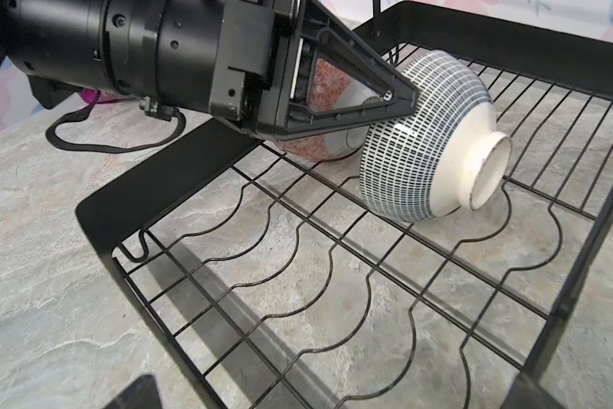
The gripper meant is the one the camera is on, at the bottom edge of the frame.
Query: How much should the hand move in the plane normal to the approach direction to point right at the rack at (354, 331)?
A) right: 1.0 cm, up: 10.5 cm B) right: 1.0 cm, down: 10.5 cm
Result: B) right: 1.0 cm, down: 10.5 cm
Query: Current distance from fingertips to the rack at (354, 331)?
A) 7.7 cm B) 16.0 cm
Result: B) 16.0 cm
